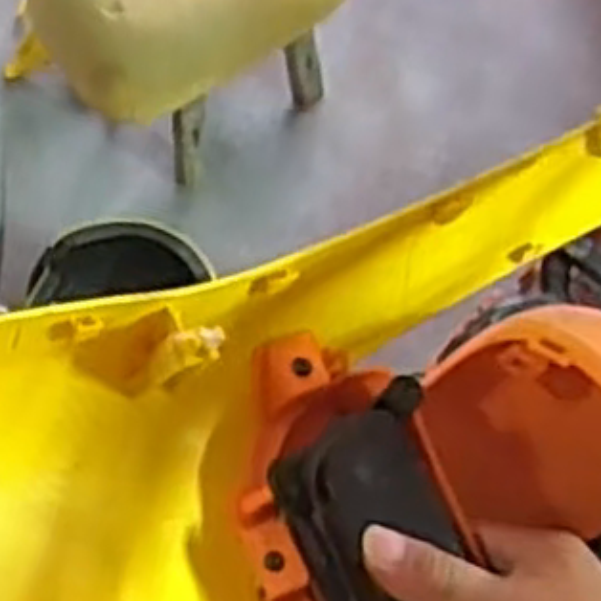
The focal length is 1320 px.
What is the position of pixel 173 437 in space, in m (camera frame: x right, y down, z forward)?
(-0.053, 0.057, 0.544)

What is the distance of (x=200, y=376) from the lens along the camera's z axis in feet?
1.824

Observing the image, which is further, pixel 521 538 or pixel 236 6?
pixel 236 6

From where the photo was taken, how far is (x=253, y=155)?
5.311 feet

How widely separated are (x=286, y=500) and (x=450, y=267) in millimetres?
131

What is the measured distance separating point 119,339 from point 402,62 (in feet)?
4.109

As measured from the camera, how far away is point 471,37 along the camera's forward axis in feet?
5.658

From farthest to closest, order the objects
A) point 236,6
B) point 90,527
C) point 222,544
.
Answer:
1. point 236,6
2. point 222,544
3. point 90,527

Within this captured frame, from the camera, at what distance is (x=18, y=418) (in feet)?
1.541

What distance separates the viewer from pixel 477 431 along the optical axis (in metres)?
0.703

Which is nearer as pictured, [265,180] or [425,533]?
[425,533]

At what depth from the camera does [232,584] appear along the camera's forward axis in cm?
55.4

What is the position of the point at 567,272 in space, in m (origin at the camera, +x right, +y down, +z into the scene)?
(0.259, -0.027, 1.309)

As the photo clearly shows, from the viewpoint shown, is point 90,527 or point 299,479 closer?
point 90,527

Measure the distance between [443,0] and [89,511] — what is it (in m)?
1.360

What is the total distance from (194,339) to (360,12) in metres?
1.316

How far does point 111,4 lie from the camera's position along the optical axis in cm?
135.5

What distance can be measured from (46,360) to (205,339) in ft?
0.192

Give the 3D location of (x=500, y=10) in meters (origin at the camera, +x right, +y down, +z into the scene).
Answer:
(0.260, -0.378, 1.738)

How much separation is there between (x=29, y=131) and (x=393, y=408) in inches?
45.19

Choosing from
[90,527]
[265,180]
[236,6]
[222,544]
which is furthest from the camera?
[265,180]

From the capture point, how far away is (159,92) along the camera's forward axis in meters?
1.389

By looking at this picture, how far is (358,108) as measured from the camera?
167.6cm
